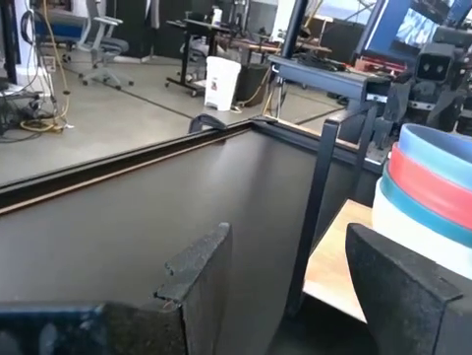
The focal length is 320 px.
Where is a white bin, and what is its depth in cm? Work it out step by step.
Position in the image: (222, 83)
Endpoints: (206, 80), (235, 88)
Span in the image = sqrt((235 - 206)^2 + (88 - 80)^2) = 30 px
Real span: about 42.2 cm
Distance = focal length * real span / span in the image = 320 * 42.2 / 30 = 450.1 cm
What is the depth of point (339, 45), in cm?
471.9
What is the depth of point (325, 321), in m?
0.296
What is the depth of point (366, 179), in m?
0.645
